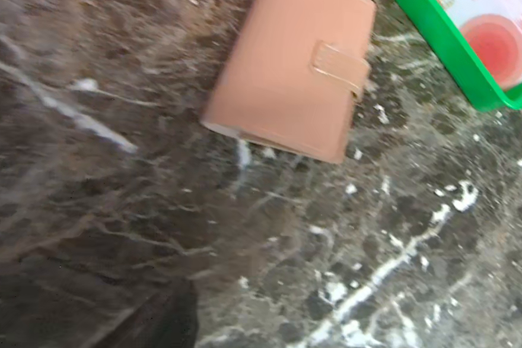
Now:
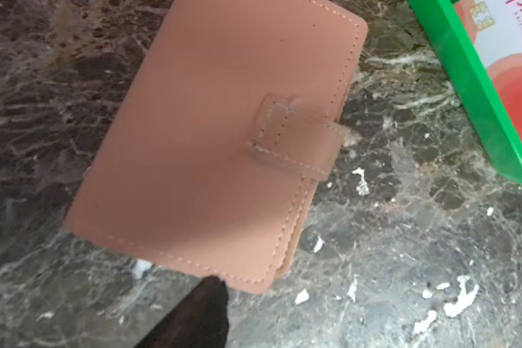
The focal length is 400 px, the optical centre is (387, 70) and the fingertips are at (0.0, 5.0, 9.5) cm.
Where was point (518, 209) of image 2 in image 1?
[497, 137]
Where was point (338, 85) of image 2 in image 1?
[361, 38]
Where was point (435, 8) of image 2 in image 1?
out of view
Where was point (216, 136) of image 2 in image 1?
[292, 63]
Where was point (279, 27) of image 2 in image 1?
[322, 4]
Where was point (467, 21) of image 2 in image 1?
[438, 1]
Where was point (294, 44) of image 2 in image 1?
[332, 14]
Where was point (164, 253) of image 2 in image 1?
[267, 130]
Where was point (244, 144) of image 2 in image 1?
[310, 68]
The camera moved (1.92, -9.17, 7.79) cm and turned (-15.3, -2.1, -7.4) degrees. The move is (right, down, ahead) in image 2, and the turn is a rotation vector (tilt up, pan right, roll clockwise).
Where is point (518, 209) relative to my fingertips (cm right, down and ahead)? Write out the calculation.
Same point in image 1: (497, 137)
Lens distortion: small
Corrected for the turn = (497, 137) rotated by (15.3, 2.1, 7.4) degrees = (509, 44)
Disparity in y = 44 - 209 = -165 px
Pixels from centre = 44 - 70 = -26 px
Depth = (focal length × move down - pixels from centre × move ahead) / disparity = (400 × (-9.17) - (-26) × 7.79) / (-165) = (-3668 - (-202.54)) / (-165) = -3465.46 / (-165) = 21.0 cm
Right of the camera ≈ 6.9 cm
Down from the camera ≈ 6.9 cm
Offset = (right, down, depth) - fingertips = (6.9, 6.9, 21.0) - (0.0, 5.0, 9.5) = (6.9, 1.9, 11.5) cm
Would closing now pinch that exact spot? no
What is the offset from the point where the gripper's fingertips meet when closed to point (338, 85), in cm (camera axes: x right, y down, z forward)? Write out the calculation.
Same point in image 1: (361, 38)
Lens distortion: small
Corrected for the turn = (361, 38) rotated by (15.3, 2.1, 7.4) degrees = (386, -77)
Disparity in y = -77 - 85 = -162 px
Pixels from centre = -77 - 70 = -147 px
Depth = (focal length × move down - pixels from centre × move ahead) / disparity = (400 × (-9.17) - (-147) × 7.79) / (-162) = (-3668 - (-1145.13)) / (-162) = -2522.87 / (-162) = 15.6 cm
Right of the camera = (x - centre x) × depth / focal length = (338 - 387) × 15.6 / 400 = -1.9 cm
Down from the camera = (y - centre y) × depth / focal length = (85 - 70) × 15.6 / 400 = 0.6 cm
Offset = (right, down, depth) - fingertips = (-1.9, 0.6, 15.6) - (0.0, 5.0, 9.5) = (-1.9, -4.4, 6.1) cm
Would closing now pinch that exact spot? no
